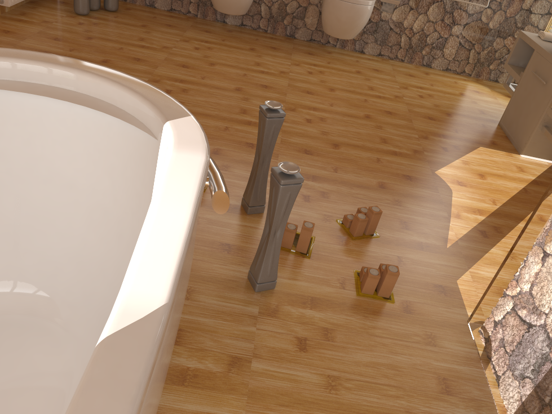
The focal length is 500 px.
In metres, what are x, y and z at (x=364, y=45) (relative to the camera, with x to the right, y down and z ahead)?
(0.75, -1.36, 4.22)

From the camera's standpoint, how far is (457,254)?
2122 millimetres

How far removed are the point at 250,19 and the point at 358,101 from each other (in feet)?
4.61

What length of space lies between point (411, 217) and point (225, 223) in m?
0.88

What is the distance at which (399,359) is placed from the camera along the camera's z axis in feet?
5.22

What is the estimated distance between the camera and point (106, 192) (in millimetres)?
1343

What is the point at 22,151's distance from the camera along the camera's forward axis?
4.36 feet

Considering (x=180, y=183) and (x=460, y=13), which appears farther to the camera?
(x=460, y=13)

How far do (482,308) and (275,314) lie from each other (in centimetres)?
71

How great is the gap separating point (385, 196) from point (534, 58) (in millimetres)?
1646

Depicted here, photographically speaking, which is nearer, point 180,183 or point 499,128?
point 180,183

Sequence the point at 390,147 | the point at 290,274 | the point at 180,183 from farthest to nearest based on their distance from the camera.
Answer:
1. the point at 390,147
2. the point at 290,274
3. the point at 180,183

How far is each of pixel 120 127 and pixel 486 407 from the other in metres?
1.32

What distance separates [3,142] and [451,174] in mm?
2194

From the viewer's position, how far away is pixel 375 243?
2.08 m

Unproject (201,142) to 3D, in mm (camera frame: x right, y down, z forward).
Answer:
(-158, -137, 1063)

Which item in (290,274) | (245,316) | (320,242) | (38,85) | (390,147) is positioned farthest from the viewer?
(390,147)

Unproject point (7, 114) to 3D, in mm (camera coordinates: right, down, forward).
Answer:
(-687, -237, 1277)

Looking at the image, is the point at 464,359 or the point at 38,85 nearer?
the point at 38,85

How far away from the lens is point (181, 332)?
1513mm

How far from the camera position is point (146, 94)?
1201mm

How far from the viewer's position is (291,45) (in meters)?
4.08

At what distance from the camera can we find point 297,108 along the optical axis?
10.0 feet
